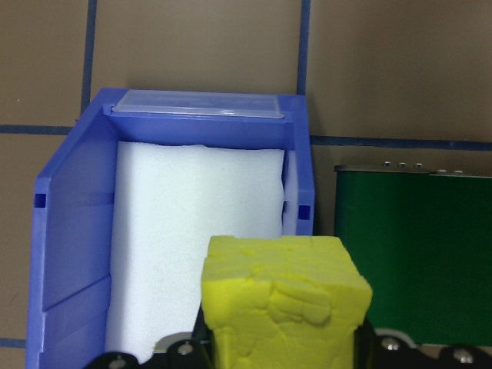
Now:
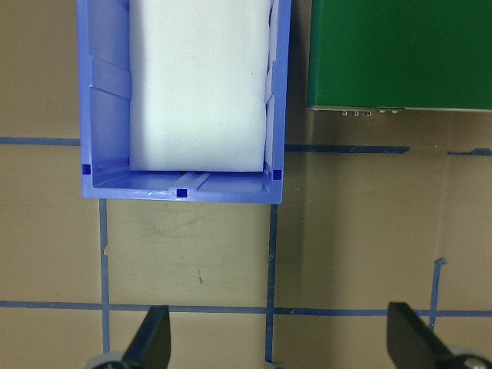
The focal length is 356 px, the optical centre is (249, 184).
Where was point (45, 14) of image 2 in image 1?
[19, 194]
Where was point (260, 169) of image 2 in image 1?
out of view
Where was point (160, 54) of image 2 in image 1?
[147, 254]
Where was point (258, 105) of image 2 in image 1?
hidden
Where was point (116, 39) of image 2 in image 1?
[91, 250]
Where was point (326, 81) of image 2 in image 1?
hidden
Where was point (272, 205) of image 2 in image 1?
out of view
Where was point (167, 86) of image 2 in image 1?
[155, 293]
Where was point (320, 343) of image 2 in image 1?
out of view
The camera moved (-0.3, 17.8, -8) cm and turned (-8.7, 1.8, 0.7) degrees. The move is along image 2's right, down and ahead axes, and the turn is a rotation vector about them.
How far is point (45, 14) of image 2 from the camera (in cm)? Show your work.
In image 1: (19, 194)
Lens distortion: small
Without the rotation = (19, 194) rotated by (8.7, -1.8, -0.7) degrees = (1, 142)
Disparity in y = 142 - 14 = 128 px
Pixels from centre = 142 - 184 = -42 px
Depth = (focal length * move down - pixels from centre * move ahead) / disparity = (356 * 17.8 - (-42) * (-8)) / 128 = (6336.8 - 336) / 128 = 6000.8 / 128 = 46.9 cm
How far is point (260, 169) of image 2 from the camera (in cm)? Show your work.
In image 1: out of view, so can't triangulate
Depth by eye ≈ 46.0 cm
